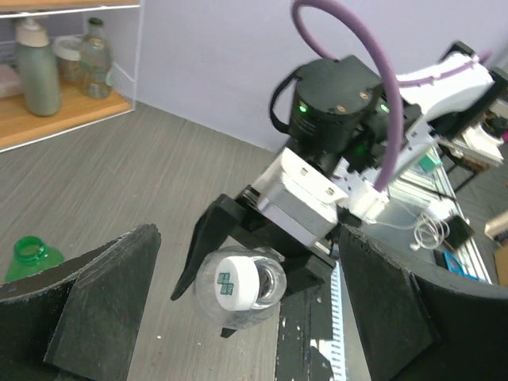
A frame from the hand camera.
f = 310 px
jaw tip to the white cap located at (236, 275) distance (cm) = 4.1
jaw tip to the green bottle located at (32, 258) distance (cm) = 30.5
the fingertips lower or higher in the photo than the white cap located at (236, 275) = higher
